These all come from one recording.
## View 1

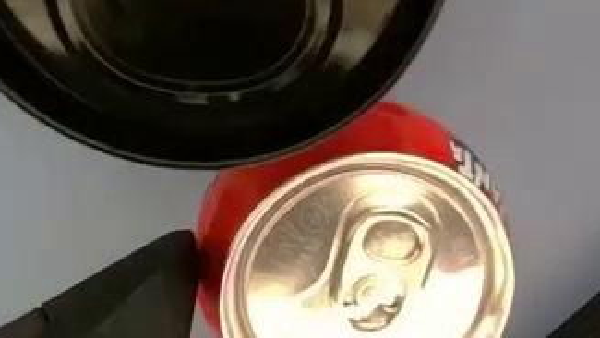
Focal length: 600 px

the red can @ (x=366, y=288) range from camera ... 10.5 centimeters.
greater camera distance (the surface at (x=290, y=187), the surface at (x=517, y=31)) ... The surface at (x=517, y=31).
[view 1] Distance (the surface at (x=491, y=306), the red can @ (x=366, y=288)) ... 2.4 centimeters.
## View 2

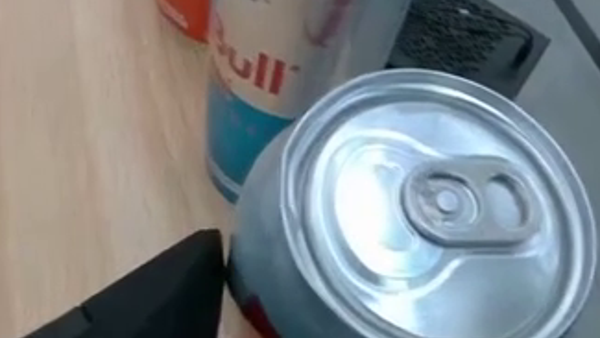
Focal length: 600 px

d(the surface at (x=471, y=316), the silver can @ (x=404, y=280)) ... 1.1 centimeters.
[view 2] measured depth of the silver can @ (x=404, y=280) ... 8.4 centimeters.
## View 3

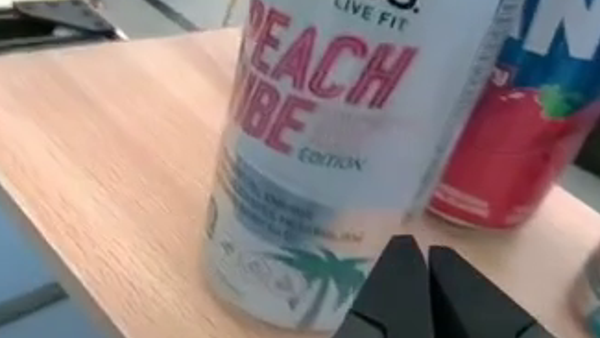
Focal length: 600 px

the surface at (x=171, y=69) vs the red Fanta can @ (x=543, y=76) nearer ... The red Fanta can @ (x=543, y=76).
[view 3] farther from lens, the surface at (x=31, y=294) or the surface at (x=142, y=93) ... The surface at (x=31, y=294).
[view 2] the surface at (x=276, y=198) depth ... 8.9 centimeters.
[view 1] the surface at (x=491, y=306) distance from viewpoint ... 10.6 centimeters.
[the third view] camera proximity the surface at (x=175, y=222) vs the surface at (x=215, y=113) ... The surface at (x=175, y=222).
